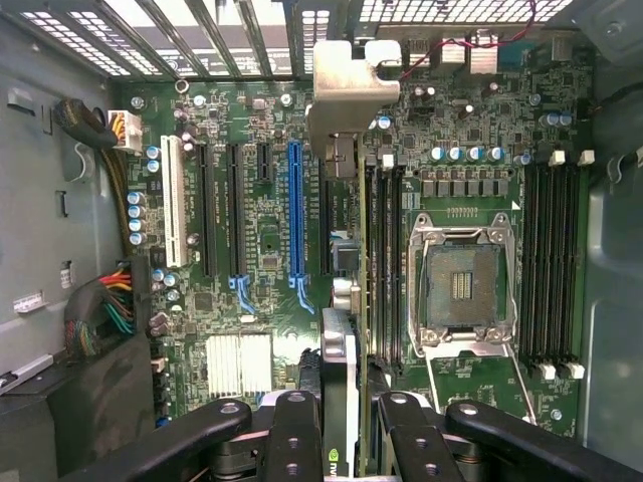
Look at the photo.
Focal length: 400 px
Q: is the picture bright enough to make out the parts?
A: yes, it's well lit
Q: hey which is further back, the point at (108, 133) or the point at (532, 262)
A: the point at (532, 262)
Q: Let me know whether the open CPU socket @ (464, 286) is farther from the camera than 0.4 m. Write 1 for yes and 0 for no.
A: 0
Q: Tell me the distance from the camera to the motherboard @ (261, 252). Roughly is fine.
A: 0.28 m
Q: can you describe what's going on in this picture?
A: a gripper is reaching into an open computer case and holding a card upright over a green circuit board. the board has long slots, including a blue one, plus a metal-framed socket with black memory slots on both sides. bundles of cables run along the left side of the case.
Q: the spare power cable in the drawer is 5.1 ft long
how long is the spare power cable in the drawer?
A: the spare power cable is 5.1 ft long.
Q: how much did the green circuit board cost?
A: can't tell from the photo
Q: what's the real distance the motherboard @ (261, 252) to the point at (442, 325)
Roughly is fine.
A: 0.14 m
